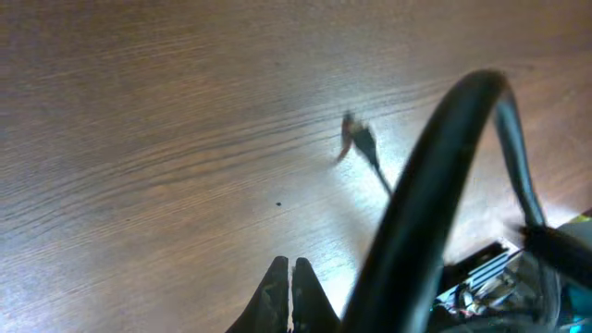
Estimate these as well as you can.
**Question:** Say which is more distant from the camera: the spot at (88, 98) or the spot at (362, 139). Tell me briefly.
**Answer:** It's the spot at (362, 139).

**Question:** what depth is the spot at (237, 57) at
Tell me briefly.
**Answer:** The camera is 23.4 centimetres from the spot at (237, 57).

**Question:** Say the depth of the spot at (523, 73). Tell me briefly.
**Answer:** About 38.1 centimetres from the camera.

